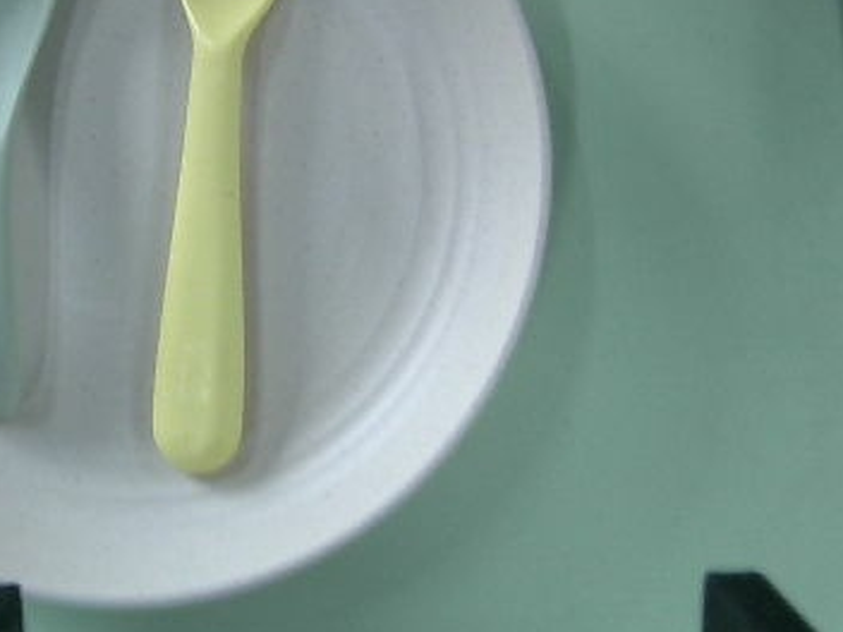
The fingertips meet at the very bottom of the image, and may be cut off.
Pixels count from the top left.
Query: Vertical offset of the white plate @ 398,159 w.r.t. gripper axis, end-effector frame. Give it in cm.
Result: up 5.7 centimetres
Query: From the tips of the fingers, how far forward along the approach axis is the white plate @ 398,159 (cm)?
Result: 11.9 centimetres
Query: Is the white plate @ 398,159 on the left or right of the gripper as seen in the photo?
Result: right
